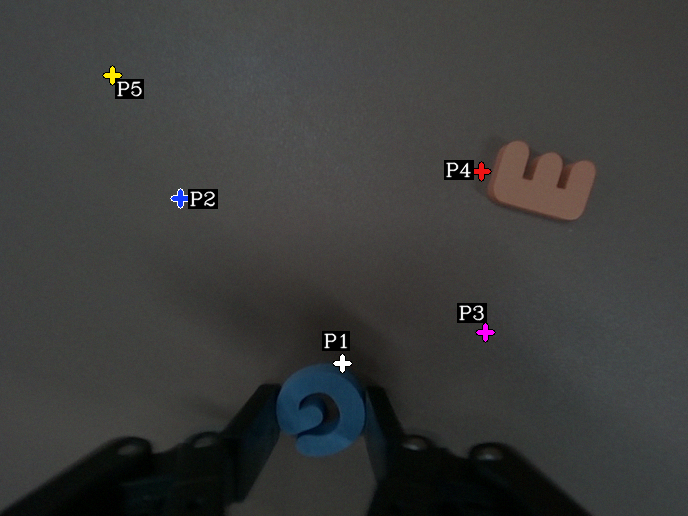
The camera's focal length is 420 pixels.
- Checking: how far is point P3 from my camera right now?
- I'd say 152 mm.
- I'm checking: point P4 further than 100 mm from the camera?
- yes
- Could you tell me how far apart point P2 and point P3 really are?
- Around 119 mm.
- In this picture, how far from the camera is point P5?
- I'd estimate 141 mm.
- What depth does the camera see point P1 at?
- It's roughly 153 mm from the lens.
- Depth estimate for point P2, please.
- I'd estimate 146 mm.
